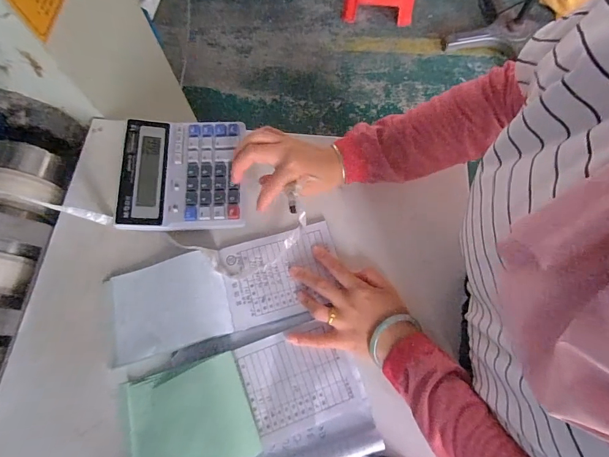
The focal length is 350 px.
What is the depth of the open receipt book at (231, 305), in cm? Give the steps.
Edges: (112, 312), (333, 247)
Actual size: about 28.2 cm
Size in the image = sqrt((333 - 112)^2 + (312 - 247)^2) = 230 px
Depth = focal length * actual size / size in the image = 350 * 28.2 / 230 = 42.9 cm
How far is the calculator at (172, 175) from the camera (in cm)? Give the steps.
Edges: (117, 192), (241, 191)
Actual size: about 16.5 cm
Size in the image = sqrt((241 - 117)^2 + (192 - 191)^2) = 124 px
Depth = focal length * actual size / size in the image = 350 * 16.5 / 124 = 46.6 cm
